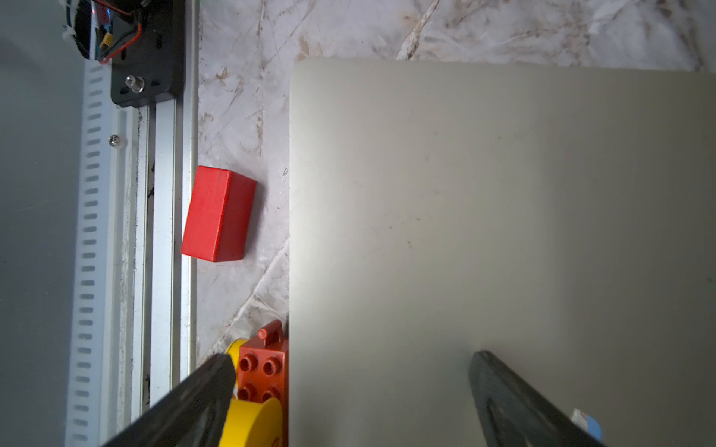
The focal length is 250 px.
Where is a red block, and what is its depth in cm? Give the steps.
Pixel: (219, 214)
Edges: (210, 261), (227, 170)
Span in the image = sqrt((227 - 210)**2 + (261 - 170)**2) = 93 px
Physical span ~ 5.7 cm
Depth = focal length * physical span / span in the image = 250 * 5.7 / 93 = 15.3 cm
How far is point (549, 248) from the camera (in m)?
0.103
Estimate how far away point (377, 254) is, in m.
0.104
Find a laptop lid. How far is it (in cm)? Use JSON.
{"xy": [484, 212], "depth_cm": 10.4}
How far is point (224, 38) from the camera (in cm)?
21.2
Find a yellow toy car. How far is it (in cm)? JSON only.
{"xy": [259, 387], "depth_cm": 14.9}
